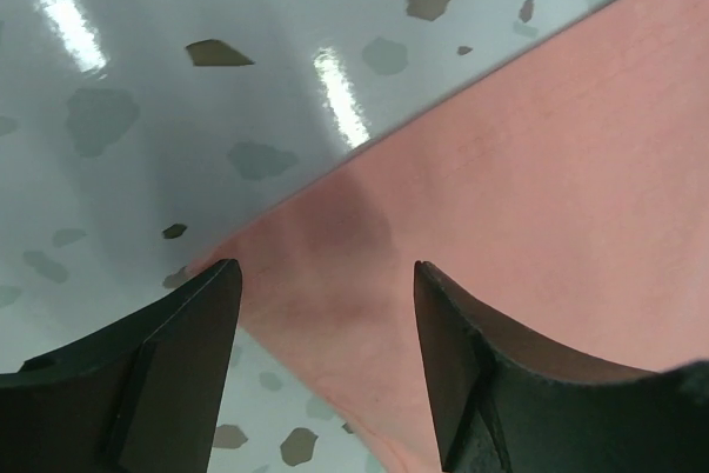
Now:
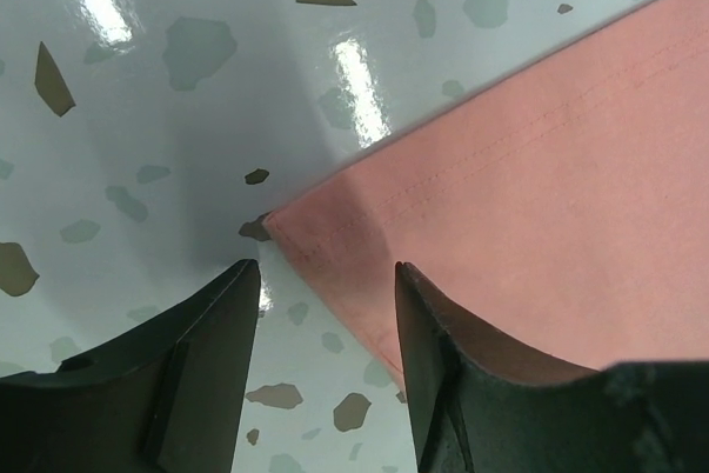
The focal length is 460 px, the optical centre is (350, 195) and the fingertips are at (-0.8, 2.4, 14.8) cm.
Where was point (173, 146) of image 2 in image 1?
[86, 209]
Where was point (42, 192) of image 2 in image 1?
out of view
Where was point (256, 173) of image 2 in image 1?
[174, 228]
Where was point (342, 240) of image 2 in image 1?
[269, 281]
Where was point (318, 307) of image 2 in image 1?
[252, 348]
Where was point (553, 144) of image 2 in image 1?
[470, 175]
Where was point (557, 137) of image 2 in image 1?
[474, 169]
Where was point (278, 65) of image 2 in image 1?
[183, 125]
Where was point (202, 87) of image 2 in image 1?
[109, 152]
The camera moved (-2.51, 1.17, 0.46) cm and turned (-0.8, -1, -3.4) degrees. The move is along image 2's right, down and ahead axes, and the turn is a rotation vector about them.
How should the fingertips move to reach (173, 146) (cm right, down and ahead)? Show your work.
Match in image 1: (86, 209)
Lens distortion: small
Corrected for the turn = (86, 209) rotated by (0.8, 1, 3.4) degrees = (96, 187)
Disparity in x = 96 - 173 = -77 px
Pixels from centre = 96 - 350 = -254 px
Depth = (focal length · move right - pixels from centre · move ahead) / disparity = (460 · (-2.51) - (-254) · 0.46) / (-77) = (-1154.6 - (-116.84)) / (-77) = -1037.76 / (-77) = 13.5 cm
Right of the camera = (x - centre x) · depth / focal length = (173 - 350) · 13.5 / 460 = -5.2 cm
Down from the camera = (y - centre y) · depth / focal length = (146 - 195) · 13.5 / 460 = -1.4 cm
From the fingertips = (right, down, depth) - fingertips = (-5.2, -1.4, 13.5) - (-0.8, 2.4, 14.8) = (-4.4, -3.8, -1.3) cm
Is that point where the fingertips would close? no
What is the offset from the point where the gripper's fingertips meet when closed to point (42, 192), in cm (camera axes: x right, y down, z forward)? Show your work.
Match in image 1: out of view, so can't triangulate
Depth by eye ≈ 13.0 cm
Right of the camera = (x - centre x) · depth / focal length = (42 - 350) · 13.0 / 460 = -8.7 cm
Down from the camera = (y - centre y) · depth / focal length = (192 - 195) · 13.0 / 460 = -0.1 cm
From the fingertips = (right, down, depth) - fingertips = (-8.7, -0.1, 13.0) - (-0.8, 2.4, 14.8) = (-7.9, -2.5, -1.8) cm
Is that point where the fingertips would close? no
